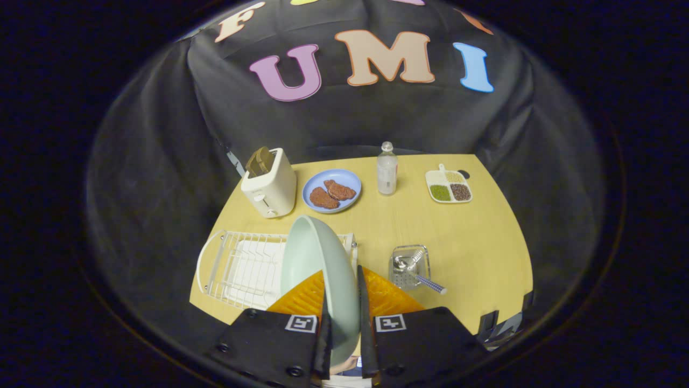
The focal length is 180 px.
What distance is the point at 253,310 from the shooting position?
0.064 meters

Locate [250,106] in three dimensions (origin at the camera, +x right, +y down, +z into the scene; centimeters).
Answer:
(-46.7, -51.5, 62.3)

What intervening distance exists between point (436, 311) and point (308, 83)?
817 mm

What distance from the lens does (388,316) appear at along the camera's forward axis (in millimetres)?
67

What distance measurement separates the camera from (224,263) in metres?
0.441

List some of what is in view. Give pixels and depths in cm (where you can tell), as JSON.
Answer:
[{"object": "small metal basket", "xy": [409, 264], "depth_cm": 36.9}, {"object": "pale green plate", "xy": [315, 266]}, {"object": "toaster", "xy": [269, 183], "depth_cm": 46.6}, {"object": "bottle", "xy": [387, 170], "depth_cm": 48.2}, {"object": "white wire dish rack", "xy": [237, 266]}, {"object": "divided tray", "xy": [449, 186], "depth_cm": 52.4}]

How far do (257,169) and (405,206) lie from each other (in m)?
0.482

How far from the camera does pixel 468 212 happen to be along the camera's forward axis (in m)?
0.461

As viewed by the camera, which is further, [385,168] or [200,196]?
[200,196]

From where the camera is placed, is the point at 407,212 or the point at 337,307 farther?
the point at 407,212

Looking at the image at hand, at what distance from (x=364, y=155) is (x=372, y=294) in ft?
2.772

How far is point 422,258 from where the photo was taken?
0.344 m

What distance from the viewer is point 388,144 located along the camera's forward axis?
1.444ft

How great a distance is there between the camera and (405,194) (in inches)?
21.72

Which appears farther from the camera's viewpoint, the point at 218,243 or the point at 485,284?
the point at 218,243

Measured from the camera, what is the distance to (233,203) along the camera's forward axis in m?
0.665

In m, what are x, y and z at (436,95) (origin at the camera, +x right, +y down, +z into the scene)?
(0.351, -0.489, 0.519)

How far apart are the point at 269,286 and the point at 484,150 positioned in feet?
3.496
